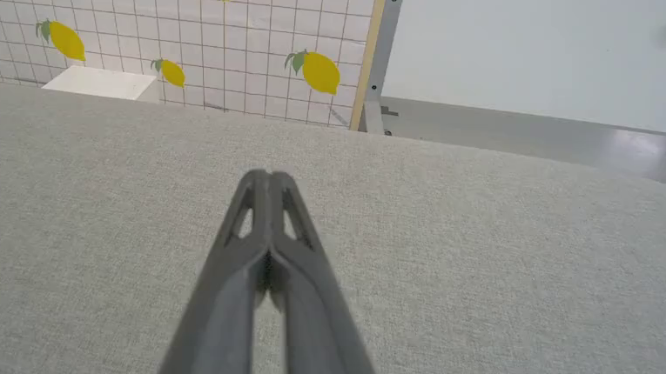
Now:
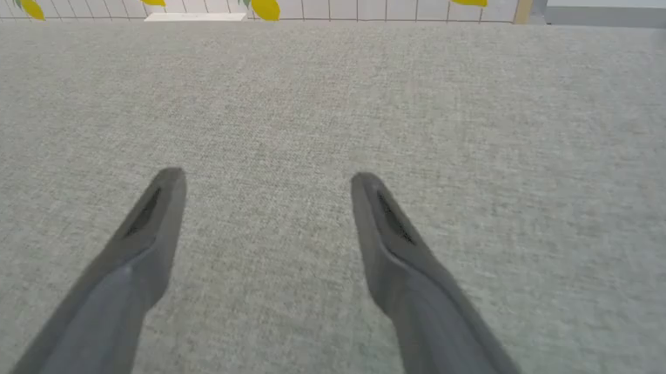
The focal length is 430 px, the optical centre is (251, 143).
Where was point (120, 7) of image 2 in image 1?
[42, 56]
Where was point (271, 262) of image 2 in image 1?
[180, 233]
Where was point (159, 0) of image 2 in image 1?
[80, 56]
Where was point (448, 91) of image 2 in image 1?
[268, 163]
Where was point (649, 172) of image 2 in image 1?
[335, 203]
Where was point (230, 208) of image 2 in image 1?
[161, 211]
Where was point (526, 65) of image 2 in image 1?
[307, 152]
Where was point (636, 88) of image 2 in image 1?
[349, 167]
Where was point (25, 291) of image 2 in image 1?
[65, 245]
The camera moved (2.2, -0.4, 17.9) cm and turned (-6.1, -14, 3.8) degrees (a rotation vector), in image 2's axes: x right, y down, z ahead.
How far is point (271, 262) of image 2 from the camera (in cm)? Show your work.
In image 1: (180, 233)
Lens distortion: small
Without the rotation = (180, 233) rotated by (6.1, 14, -3.8) degrees = (291, 186)
Disparity in y = 186 − 262 = -76 px
Pixels from centre = 186 − 143 = 43 px
Depth = (focal length × move down − pixels from centre × move ahead) ÷ disparity = (430 × (-0.4) − 43 × 17.9) ÷ (-76) = (-172 − 769.7) ÷ (-76) = -941.7 ÷ (-76) = 12.4 cm
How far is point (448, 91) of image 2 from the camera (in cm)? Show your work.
In image 1: (268, 163)
Lens distortion: small
Without the rotation = (268, 163) rotated by (6.1, 14, -3.8) degrees = (376, 112)
Disparity in x = 376 − 448 = -72 px
Pixels from centre = 376 − 251 = 125 px
Depth = (focal length × move right − pixels from centre × move ahead) ÷ disparity = (430 × 2.2 − 125 × 17.9) ÷ (-72) = (946 − 2237.5) ÷ (-72) = -1291.5 ÷ (-72) = 17.9 cm
